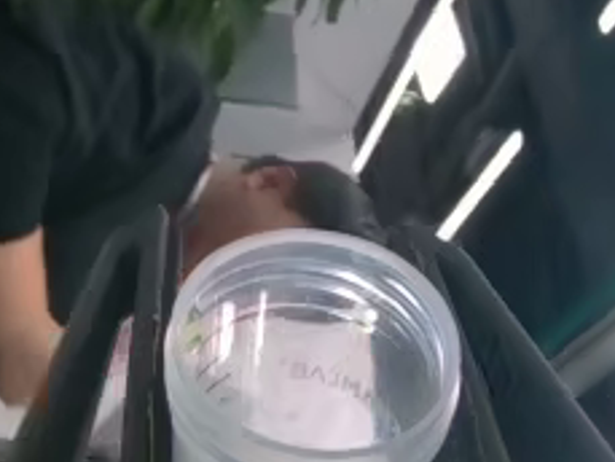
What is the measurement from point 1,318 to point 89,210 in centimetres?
13.3

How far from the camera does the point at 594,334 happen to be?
393.2 cm

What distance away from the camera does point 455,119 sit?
5.538 m

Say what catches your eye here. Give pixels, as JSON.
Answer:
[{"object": "tube", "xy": [310, 441]}]

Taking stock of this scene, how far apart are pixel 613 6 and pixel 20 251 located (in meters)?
4.044

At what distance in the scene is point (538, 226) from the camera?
472.2 centimetres

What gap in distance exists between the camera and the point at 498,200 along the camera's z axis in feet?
16.706

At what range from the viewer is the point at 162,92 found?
2.736 feet

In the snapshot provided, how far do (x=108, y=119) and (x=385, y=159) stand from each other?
16.641 feet

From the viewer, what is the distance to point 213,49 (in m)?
3.254

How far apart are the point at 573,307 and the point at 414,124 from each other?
2.032 meters

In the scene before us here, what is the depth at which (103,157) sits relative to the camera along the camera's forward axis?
794mm

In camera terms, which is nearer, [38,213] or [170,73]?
[38,213]

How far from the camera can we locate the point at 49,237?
826 millimetres

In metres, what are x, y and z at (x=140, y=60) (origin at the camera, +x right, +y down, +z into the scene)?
(-0.157, -0.159, 0.814)

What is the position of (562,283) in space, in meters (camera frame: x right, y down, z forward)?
(1.254, 0.268, 4.488)
